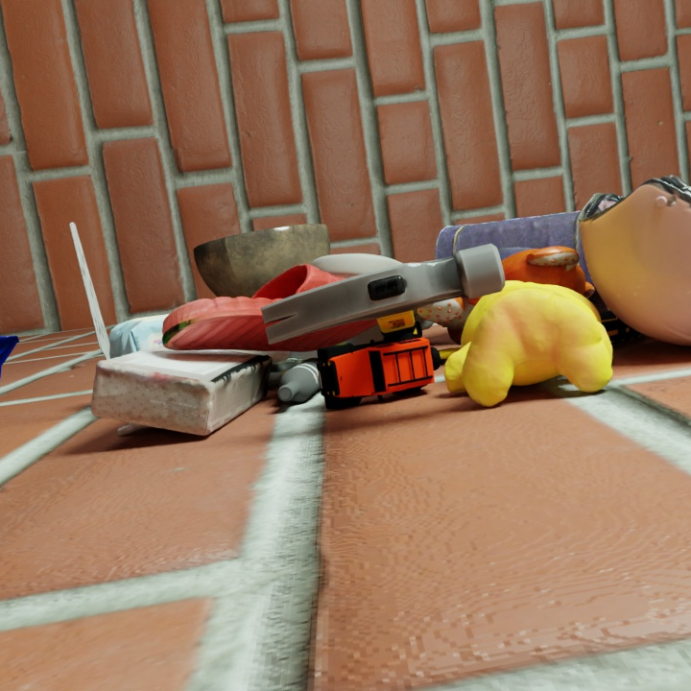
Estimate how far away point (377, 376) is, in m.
0.697
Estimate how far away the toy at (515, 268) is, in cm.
92.0
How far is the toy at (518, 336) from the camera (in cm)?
71.5
